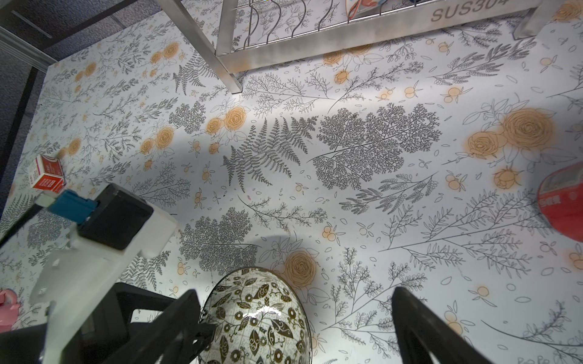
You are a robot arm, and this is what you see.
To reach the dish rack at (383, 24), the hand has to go right.
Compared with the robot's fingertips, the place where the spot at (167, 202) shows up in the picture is higher.
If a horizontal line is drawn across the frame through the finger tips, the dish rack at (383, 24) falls above it.
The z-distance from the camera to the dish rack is 231 mm.
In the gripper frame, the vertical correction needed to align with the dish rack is 135 mm up.
